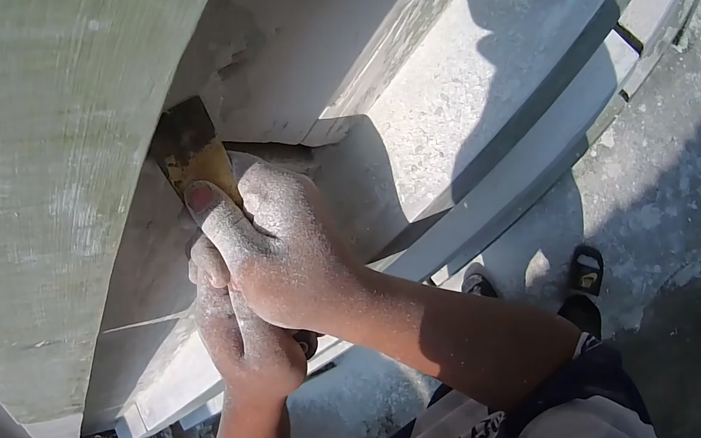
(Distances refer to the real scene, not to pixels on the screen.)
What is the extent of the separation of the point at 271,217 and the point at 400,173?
12.3 centimetres

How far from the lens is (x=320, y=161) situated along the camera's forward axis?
30.8 centimetres

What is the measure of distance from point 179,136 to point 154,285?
7.66 inches

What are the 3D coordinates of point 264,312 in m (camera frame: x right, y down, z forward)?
(-0.042, 0.047, 0.180)

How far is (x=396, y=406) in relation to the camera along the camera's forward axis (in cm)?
154.5

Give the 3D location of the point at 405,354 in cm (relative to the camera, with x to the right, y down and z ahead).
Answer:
(3.7, 8.3, 21.9)

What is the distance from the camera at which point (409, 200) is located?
10.61 inches

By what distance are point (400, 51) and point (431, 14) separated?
0.037m

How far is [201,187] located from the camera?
0.607ft

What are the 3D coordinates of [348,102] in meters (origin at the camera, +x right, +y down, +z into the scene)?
(0.001, -0.083, 0.258)

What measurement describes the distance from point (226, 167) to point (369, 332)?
0.124m

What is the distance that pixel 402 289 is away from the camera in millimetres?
222

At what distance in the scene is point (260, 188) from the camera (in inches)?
7.33

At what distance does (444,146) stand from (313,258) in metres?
0.128

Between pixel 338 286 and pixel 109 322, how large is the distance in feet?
0.946

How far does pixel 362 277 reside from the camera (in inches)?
8.24

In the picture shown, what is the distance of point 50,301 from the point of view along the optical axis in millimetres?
104

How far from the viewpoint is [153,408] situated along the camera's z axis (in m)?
0.668
